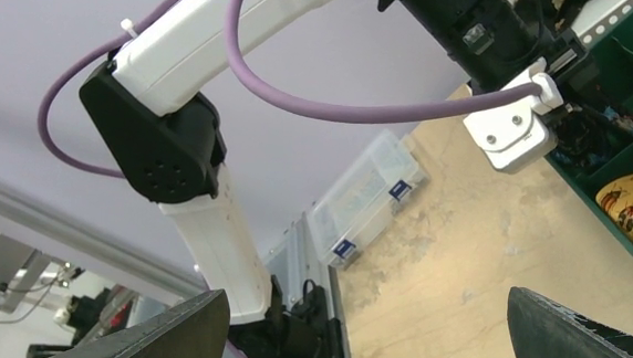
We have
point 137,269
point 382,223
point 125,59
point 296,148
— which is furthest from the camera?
point 137,269

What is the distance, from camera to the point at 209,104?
0.460 metres

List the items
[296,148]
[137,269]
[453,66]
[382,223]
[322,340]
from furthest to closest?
[137,269]
[296,148]
[453,66]
[382,223]
[322,340]

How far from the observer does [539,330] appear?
0.361 ft

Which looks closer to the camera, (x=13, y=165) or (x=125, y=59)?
(x=125, y=59)

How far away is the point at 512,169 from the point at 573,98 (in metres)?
0.119

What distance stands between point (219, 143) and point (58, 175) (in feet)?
1.651

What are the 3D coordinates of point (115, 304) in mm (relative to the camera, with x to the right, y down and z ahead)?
(-667, 422, 1691)

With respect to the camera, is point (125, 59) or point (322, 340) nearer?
point (125, 59)

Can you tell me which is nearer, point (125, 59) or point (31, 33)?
point (125, 59)

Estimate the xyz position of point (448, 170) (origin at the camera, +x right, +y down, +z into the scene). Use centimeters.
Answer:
(18.4, -1.1, 65.1)

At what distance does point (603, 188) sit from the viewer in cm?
35.5

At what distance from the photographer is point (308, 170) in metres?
0.853

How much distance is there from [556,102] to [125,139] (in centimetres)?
32.3

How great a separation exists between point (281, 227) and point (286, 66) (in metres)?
0.322

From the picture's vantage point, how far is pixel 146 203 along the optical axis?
2.885ft

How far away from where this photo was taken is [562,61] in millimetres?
317

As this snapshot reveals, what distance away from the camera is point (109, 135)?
0.402m

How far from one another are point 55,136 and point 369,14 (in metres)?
0.517

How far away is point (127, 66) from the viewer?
0.375m

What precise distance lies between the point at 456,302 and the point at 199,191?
0.297 metres

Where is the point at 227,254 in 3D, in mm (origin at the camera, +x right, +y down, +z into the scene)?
(-91, 79, 513)

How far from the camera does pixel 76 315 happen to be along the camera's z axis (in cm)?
173.6
